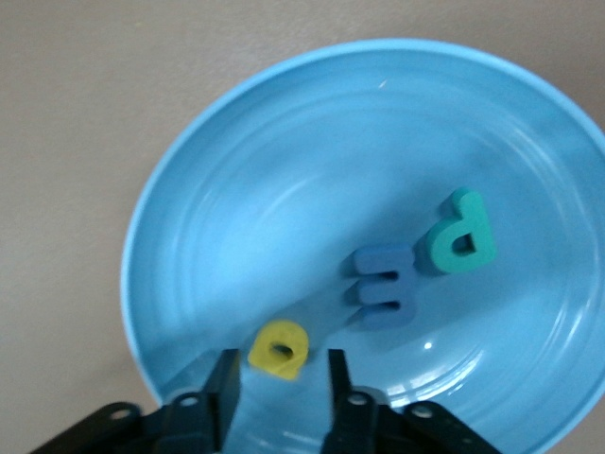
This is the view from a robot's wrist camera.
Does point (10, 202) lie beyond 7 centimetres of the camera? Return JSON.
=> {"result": true}
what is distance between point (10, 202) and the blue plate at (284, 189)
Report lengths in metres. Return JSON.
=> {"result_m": 0.119}
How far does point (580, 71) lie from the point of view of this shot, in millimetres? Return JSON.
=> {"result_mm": 135}
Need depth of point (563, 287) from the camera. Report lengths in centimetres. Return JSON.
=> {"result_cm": 14.7}
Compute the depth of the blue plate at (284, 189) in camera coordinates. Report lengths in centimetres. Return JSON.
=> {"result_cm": 14.4}
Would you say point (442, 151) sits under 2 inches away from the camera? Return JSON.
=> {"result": false}
